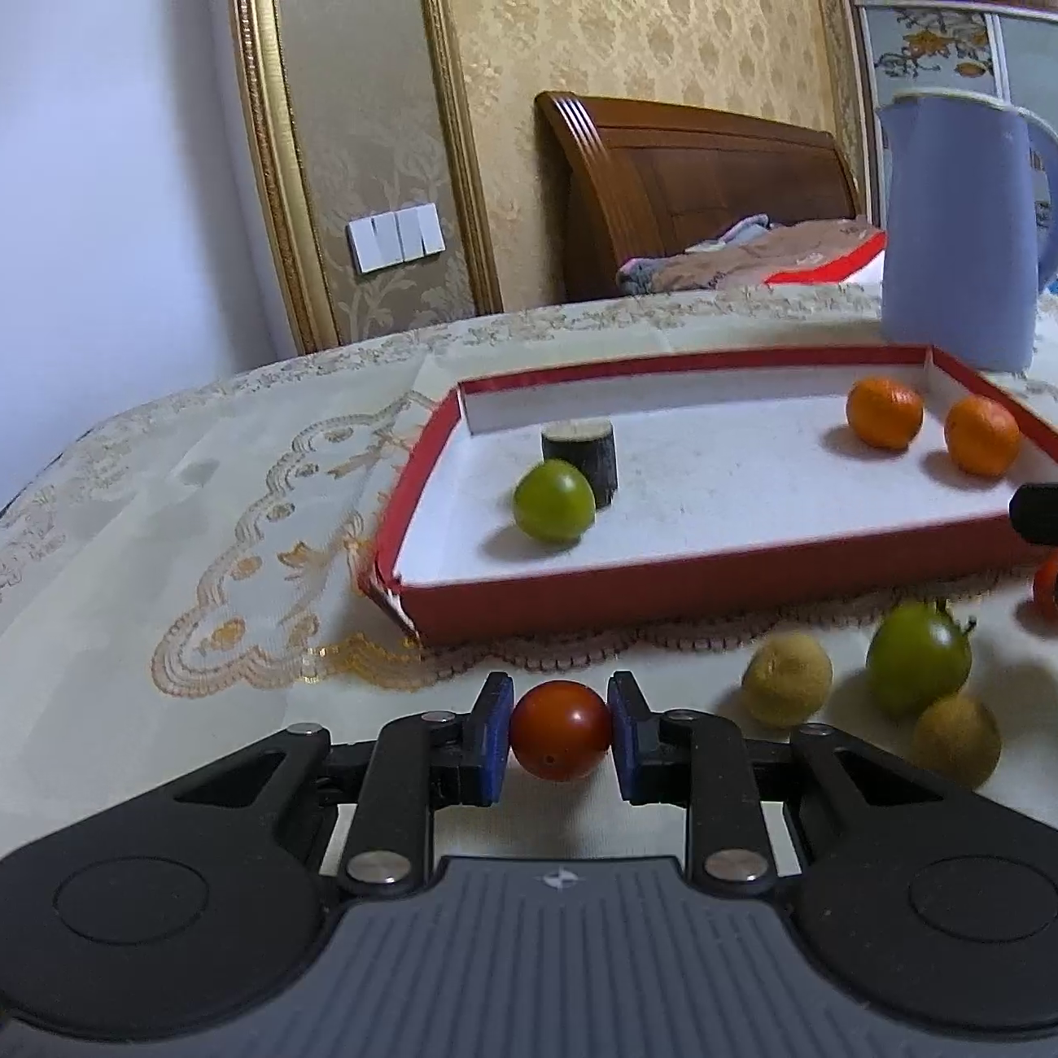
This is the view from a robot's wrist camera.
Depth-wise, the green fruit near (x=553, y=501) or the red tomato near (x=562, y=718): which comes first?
The red tomato
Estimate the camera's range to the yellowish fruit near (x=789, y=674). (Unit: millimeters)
163mm
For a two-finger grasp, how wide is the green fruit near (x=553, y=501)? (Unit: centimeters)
3.3cm
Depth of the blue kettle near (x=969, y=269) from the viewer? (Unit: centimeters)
36.0cm
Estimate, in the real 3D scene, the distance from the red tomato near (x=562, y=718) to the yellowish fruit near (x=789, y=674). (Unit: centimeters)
7.4cm
